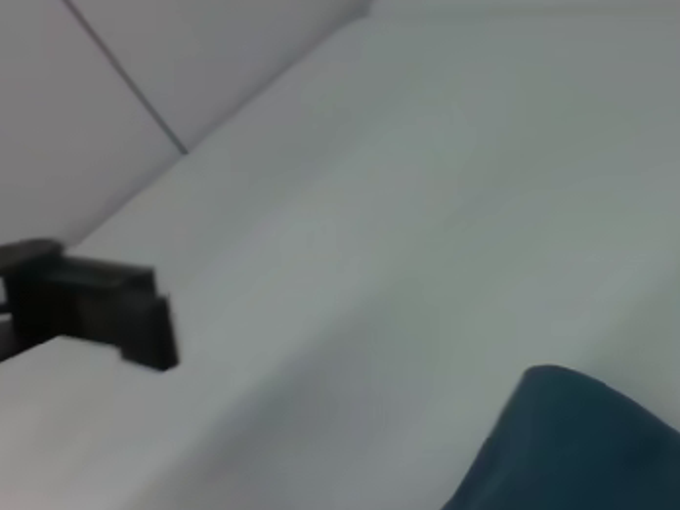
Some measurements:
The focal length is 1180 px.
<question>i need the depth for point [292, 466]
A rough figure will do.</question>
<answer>Approx. 20 inches.</answer>
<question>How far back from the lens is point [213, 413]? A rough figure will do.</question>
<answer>Approx. 23 inches.</answer>
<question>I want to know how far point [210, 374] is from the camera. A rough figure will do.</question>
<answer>Approx. 24 inches.</answer>
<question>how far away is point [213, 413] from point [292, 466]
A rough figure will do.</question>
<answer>Approx. 3 inches.</answer>
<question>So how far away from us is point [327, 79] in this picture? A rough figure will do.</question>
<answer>Approx. 34 inches.</answer>
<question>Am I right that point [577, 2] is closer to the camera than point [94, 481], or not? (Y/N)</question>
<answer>N.</answer>
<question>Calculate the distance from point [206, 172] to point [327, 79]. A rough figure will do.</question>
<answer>Approx. 4 inches.</answer>
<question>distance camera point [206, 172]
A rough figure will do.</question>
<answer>Approx. 34 inches.</answer>
